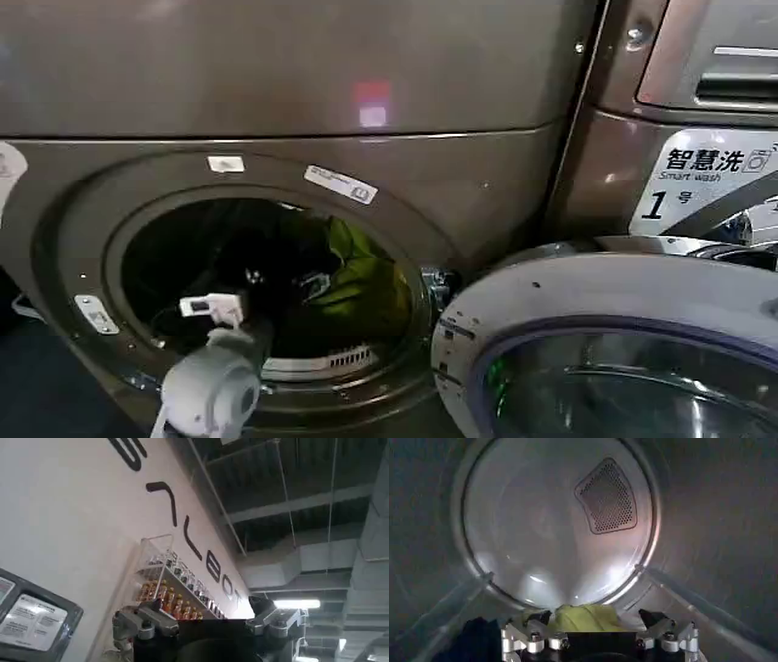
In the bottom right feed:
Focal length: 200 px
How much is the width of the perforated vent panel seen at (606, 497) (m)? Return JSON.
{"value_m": 0.161}
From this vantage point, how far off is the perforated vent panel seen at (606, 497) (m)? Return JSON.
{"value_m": 0.643}
